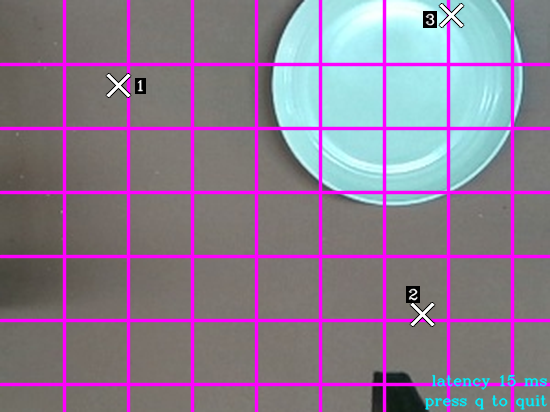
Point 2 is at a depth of sixty-four centimetres.
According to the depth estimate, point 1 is fifty-eight centimetres from the camera.
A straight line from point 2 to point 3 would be twenty-six centimetres long.
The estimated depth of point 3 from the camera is fifty-seven centimetres.
